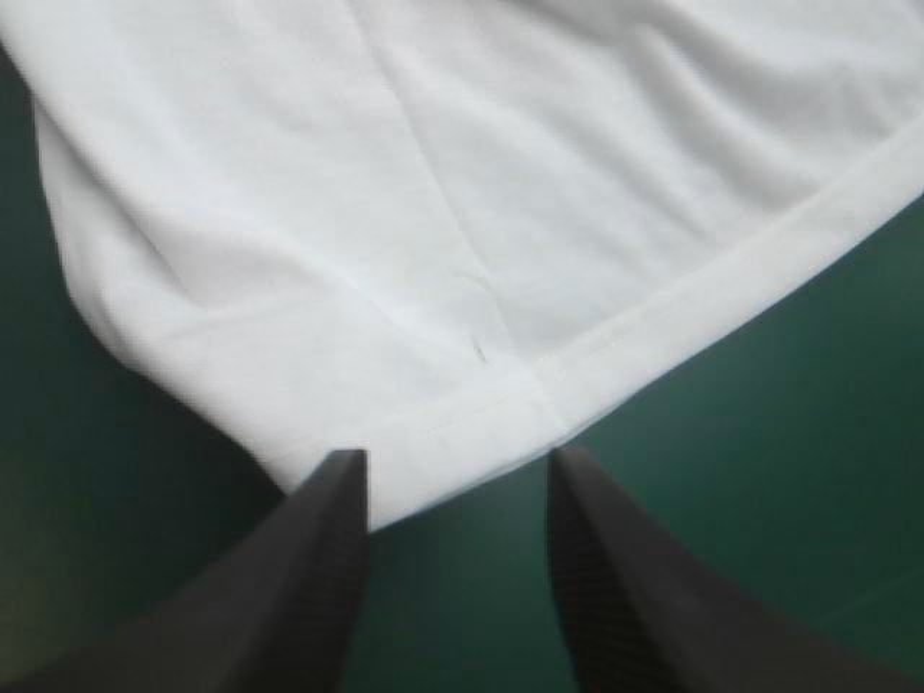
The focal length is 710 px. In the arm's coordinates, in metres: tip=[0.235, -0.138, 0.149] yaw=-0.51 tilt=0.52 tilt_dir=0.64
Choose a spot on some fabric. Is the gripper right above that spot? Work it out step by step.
Fabric: at (415, 231)
Where the gripper would land: (397, 458)
Gap right in the image ≈ 0.006 m
Gap up in the image ≈ 0.064 m
Image right, in the arm's axes = (cos(yaw), sin(yaw)) = (cos(-0.51), sin(-0.51)) = (0.873, -0.488)
Image up, in the arm's axes = (-sin(yaw), cos(yaw)) = (0.488, 0.873)
Move = gap right * image right + gap up * image up = 0.006 * (0.873, -0.488) + 0.064 * (0.488, 0.873) = (0.036, 0.053) m
Goal = tip + move = (0.235, -0.138) + (0.036, 0.053) = (0.271, -0.085) m
Length of the move = sqrt(0.036^2 + 0.053^2) = 0.064 m
Lined up (within 0.02 m)? 0.064 >= 0.02, so no
